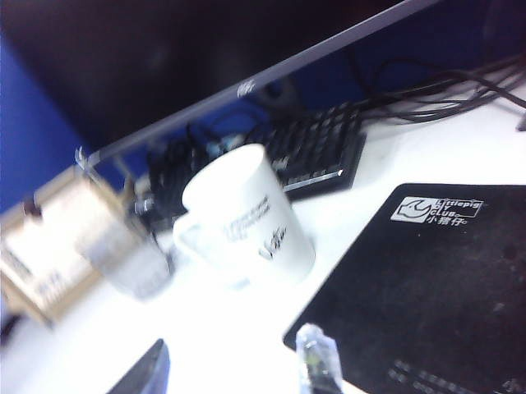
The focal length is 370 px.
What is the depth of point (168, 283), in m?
0.478
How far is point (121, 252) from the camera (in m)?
0.452
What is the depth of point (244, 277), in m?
0.404
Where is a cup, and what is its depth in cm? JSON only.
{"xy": [236, 203], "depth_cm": 30.1}
